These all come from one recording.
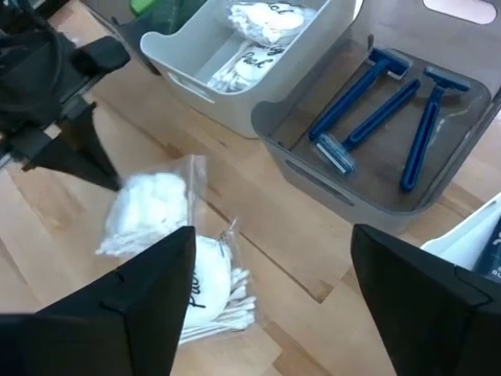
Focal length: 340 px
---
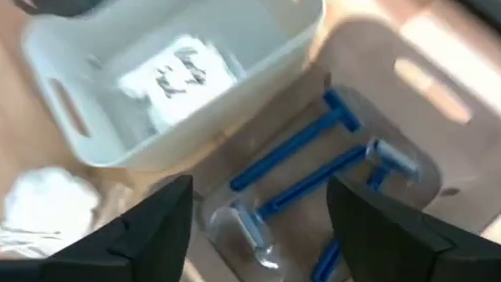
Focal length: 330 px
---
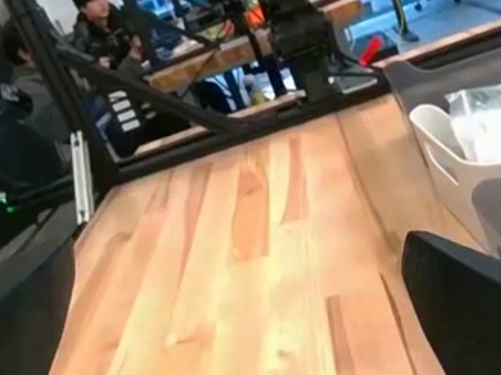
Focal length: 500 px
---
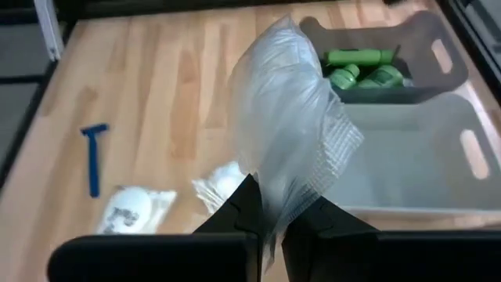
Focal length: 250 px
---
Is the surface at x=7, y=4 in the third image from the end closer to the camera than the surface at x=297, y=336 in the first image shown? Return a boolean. false
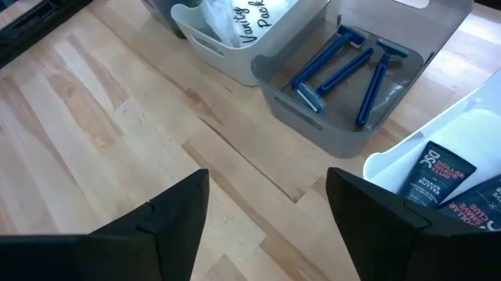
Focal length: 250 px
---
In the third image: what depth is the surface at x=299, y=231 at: 18.9 in
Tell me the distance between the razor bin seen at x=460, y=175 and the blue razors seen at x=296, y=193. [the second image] 4.5 in
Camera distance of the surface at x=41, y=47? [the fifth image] 19.2 in
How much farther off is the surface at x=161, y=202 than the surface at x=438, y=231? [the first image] 1.9 in
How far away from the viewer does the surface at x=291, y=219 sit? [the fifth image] 10.5 in
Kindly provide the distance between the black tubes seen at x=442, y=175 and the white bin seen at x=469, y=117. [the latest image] 3.3 in
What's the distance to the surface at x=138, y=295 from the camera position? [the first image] 2.5 in
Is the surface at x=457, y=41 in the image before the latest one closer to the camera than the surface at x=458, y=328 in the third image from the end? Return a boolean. false
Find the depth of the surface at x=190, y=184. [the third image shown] 27.4 in
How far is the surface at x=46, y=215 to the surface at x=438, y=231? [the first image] 14.9 in
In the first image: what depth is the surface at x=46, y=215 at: 14.2 in
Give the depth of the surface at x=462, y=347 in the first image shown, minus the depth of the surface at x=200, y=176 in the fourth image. -11.3 in
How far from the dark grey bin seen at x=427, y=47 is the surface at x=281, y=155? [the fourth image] 16.1 in
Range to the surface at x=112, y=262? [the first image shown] 12.6 in
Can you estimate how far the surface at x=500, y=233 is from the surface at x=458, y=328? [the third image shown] 7.1 in
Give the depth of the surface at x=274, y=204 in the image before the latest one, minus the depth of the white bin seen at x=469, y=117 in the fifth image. -7.5 in
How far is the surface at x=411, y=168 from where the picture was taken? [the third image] 20.1 in
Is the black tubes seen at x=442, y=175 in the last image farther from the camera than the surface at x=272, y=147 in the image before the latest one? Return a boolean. true
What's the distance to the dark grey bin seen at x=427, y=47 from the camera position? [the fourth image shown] 14.6 in
